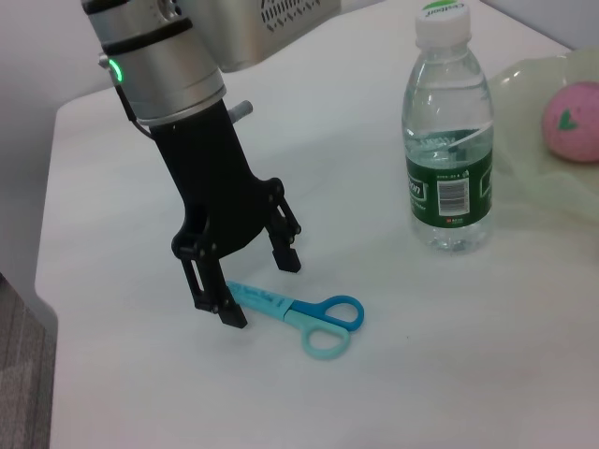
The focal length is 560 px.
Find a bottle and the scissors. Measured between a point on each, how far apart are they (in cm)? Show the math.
Bottle: at (450, 141), depth ≈ 36.9 cm
Scissors: at (304, 311), depth ≈ 41.5 cm
Difference across the image ≈ 15.1 cm
Depth difference = 41.5 − 36.9 = 4.6 cm
Straight-line distance = √(difference across the image² + depth difference²) = √(15.1² + 4.6²) = 15.8 cm
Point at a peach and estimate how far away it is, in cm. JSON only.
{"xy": [573, 121], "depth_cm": 45.3}
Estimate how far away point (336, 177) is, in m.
0.545
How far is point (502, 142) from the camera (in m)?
0.494
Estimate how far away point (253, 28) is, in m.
0.309
